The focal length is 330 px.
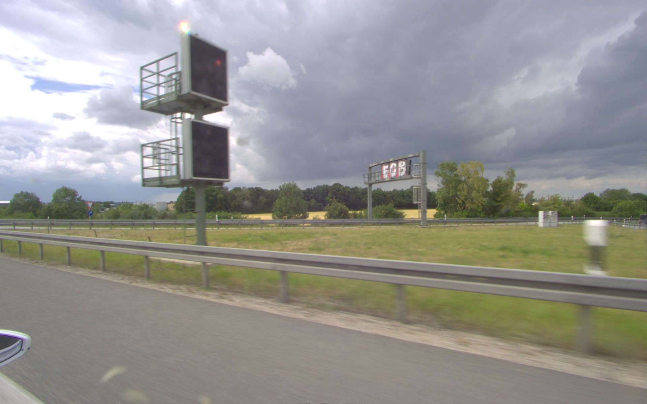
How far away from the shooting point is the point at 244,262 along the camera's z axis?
5.79 m

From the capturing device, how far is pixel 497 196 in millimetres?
58319

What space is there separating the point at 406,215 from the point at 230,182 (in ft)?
133

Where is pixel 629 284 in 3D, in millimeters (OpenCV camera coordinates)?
(6777, 1619, 7326)

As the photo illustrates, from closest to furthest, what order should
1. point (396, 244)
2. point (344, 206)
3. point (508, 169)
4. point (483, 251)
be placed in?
point (483, 251) < point (396, 244) < point (344, 206) < point (508, 169)

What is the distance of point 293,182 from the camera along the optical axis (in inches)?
1824

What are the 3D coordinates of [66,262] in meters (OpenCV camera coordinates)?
(-7.69, 1.57, 9.89)

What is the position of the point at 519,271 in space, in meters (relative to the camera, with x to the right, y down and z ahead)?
(5.20, 1.63, 8.81)

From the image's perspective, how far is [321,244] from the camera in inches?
645

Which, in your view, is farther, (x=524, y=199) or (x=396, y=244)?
(x=524, y=199)

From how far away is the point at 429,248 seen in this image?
13.7 m

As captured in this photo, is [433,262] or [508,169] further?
[508,169]

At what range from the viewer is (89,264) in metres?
9.40

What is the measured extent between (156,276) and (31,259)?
6393mm

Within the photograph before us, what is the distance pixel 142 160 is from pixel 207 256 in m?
5.40

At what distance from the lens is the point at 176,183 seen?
932 cm

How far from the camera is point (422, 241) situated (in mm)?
17205

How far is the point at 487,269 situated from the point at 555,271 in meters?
1.65

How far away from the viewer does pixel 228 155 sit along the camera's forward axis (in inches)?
382

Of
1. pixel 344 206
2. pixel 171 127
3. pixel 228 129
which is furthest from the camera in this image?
pixel 344 206

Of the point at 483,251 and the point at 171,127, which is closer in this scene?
the point at 171,127

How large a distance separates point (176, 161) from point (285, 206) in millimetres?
36882

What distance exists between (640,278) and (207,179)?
1145cm
